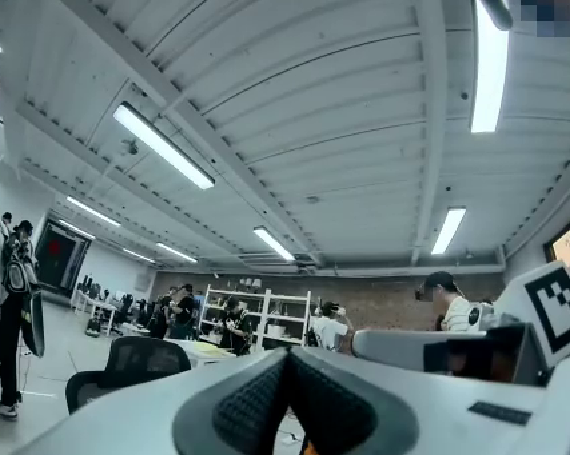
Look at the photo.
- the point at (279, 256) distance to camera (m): 4.41
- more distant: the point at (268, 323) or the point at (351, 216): point at (268, 323)
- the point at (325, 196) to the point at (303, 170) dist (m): 0.55
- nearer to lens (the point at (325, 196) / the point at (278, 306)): point at (325, 196)
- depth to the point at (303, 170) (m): 2.32
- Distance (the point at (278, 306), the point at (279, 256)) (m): 1.09
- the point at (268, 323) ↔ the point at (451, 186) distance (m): 4.06
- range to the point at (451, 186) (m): 2.02
